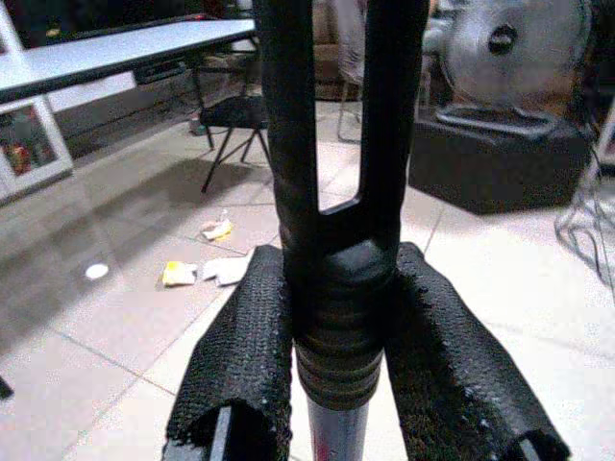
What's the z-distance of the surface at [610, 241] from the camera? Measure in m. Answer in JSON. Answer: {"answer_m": 1.262}
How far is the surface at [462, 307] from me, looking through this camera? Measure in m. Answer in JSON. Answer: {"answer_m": 0.070}
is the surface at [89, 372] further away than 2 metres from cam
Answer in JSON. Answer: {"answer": false}
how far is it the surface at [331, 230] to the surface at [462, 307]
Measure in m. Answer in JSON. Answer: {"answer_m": 0.028}
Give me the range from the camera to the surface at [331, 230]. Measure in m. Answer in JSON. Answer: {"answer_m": 0.072}
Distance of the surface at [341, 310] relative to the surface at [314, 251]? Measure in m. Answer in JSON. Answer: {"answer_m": 0.014}
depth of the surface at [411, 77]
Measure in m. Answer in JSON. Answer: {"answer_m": 0.064}
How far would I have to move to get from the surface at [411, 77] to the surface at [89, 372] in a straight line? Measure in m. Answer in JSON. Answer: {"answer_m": 1.176}
